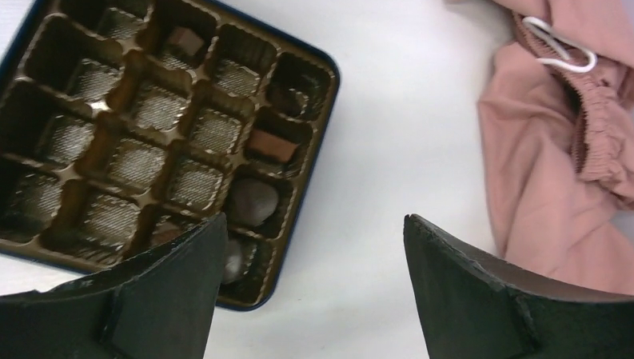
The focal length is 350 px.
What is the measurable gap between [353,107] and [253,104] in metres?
0.109

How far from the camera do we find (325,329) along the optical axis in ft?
0.925

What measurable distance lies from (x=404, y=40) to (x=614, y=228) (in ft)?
1.007

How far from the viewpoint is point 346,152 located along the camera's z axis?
0.999 ft

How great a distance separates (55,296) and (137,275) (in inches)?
0.80

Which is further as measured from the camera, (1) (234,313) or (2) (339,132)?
(2) (339,132)

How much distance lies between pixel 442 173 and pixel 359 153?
90 millimetres

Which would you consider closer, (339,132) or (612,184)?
(339,132)

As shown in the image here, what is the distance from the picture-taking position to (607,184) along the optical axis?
349 millimetres

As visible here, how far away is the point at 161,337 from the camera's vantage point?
0.278 feet

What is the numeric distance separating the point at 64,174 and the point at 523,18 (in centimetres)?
41.3

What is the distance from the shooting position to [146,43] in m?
0.227

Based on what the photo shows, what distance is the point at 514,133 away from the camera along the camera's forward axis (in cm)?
35.9

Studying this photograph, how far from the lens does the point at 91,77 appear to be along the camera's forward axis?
24.3 centimetres

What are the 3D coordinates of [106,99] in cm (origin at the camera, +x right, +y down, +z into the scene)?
(-12.5, -4.7, 20.4)

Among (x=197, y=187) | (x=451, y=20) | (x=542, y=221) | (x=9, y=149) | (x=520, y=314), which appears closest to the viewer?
(x=520, y=314)

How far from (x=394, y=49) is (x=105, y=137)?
25.7 cm

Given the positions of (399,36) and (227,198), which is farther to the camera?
(399,36)

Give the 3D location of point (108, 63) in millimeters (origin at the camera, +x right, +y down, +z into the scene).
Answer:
(-146, -81, 241)

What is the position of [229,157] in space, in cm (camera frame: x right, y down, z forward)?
(-5.7, -1.4, 22.3)

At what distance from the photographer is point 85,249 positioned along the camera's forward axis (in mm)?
213

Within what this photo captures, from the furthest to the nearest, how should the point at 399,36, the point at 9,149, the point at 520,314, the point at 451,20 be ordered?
1. the point at 451,20
2. the point at 399,36
3. the point at 9,149
4. the point at 520,314

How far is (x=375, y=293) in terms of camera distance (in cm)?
29.9
